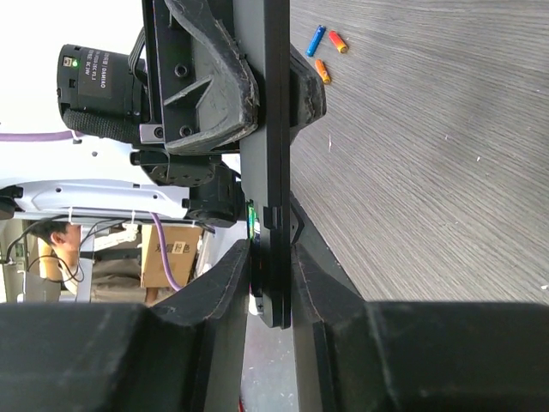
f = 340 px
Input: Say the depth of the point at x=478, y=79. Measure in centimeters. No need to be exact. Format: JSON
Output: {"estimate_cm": 25}
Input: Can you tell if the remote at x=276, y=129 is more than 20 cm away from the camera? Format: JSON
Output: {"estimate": false}
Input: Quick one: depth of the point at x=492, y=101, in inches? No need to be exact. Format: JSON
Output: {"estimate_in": 9}
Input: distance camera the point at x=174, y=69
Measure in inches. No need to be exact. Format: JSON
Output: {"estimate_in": 6}
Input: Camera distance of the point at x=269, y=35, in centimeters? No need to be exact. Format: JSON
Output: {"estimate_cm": 10}
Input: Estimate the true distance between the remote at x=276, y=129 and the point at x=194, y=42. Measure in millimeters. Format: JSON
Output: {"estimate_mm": 82}
